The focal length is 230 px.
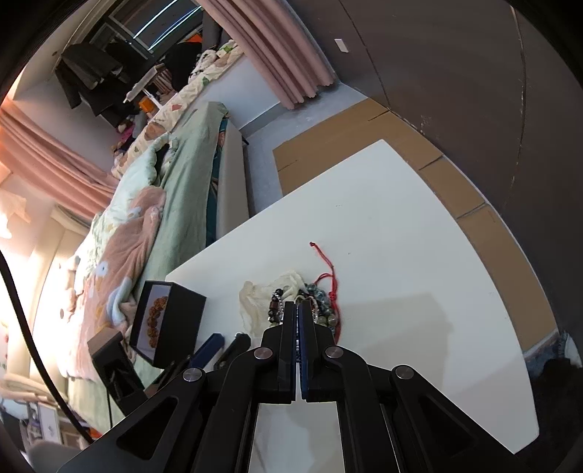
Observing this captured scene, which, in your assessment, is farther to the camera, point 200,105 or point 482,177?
point 200,105

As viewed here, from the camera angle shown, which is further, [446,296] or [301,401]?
[301,401]

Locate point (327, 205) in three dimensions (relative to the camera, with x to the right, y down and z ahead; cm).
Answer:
(4.1, -3.5, 25.8)

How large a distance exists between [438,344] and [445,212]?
0.377 ft

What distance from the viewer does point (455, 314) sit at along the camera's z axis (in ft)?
0.43

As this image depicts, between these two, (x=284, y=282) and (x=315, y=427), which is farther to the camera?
(x=284, y=282)

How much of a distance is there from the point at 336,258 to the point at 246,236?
0.474ft

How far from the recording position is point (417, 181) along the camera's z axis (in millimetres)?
204

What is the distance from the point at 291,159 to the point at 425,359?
3.764 feet

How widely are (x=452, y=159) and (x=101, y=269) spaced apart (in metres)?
1.20

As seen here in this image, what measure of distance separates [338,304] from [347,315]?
0.01m

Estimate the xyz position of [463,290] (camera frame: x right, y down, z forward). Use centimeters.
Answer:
(13.4, 4.0, 13.5)

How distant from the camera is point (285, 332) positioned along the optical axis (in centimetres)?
9.1

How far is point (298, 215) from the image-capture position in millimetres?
276

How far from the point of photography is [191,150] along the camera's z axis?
0.80 m

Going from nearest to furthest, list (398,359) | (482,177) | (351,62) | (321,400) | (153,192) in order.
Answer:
(321,400) → (398,359) → (482,177) → (153,192) → (351,62)

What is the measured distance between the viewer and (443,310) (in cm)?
13.9

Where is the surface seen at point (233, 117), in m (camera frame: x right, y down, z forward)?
(-0.428, -0.898, 1.491)

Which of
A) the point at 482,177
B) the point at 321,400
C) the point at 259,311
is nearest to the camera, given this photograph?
the point at 321,400

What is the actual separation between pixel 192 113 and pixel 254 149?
0.55m

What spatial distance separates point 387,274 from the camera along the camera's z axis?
0.598 feet

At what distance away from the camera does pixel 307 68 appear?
1.21m

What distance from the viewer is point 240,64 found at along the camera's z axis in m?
1.19
